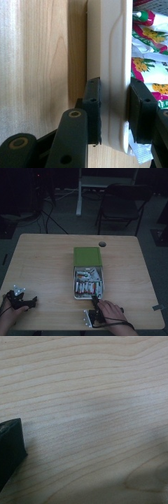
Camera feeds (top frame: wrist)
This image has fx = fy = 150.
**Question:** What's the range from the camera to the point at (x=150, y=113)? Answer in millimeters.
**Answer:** 70 millimeters.

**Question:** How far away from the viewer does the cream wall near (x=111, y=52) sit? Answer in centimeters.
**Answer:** 8.8 centimeters.

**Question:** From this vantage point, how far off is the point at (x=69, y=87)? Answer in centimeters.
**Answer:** 13.4 centimeters.

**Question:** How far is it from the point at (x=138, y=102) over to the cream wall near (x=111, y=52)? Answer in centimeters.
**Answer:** 3.4 centimeters.

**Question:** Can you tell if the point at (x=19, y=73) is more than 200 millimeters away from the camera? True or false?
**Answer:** False.

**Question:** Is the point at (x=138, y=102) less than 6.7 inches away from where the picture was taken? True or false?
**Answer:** True.

